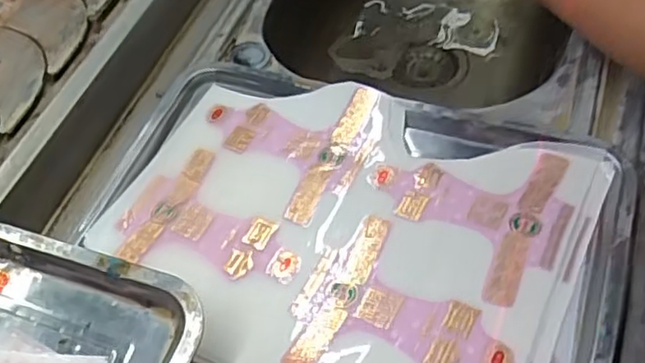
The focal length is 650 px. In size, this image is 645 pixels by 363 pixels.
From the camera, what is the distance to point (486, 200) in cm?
50.3

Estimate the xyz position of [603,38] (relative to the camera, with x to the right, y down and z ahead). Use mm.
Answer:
(224, -114, 558)

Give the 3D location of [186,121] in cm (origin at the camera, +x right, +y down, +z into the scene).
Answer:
(-12.1, -5.3, 57.2)

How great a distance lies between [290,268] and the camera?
0.474 m

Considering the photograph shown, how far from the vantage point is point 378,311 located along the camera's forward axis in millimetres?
454

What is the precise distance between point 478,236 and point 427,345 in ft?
0.331

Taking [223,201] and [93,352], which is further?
[223,201]

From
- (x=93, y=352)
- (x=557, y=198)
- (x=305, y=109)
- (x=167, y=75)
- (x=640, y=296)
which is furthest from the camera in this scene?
(x=167, y=75)

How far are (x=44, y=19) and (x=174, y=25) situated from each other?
13.1 centimetres

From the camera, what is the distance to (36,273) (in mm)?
425

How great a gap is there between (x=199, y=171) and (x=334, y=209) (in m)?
0.118

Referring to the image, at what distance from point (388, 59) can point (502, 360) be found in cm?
45.9

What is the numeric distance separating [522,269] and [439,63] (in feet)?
1.422

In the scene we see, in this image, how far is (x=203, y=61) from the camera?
0.615 meters

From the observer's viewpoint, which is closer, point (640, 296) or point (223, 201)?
point (640, 296)

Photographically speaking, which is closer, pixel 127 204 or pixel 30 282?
pixel 30 282

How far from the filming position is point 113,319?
1.323 ft

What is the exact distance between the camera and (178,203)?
1.686ft

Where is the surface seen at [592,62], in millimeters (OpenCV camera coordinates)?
(226, -99, 585)

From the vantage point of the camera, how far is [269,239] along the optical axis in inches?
19.33

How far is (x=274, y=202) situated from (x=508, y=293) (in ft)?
0.609

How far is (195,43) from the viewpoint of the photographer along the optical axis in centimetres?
71.4

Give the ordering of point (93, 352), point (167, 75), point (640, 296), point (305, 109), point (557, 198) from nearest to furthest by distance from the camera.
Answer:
point (93, 352)
point (640, 296)
point (557, 198)
point (305, 109)
point (167, 75)
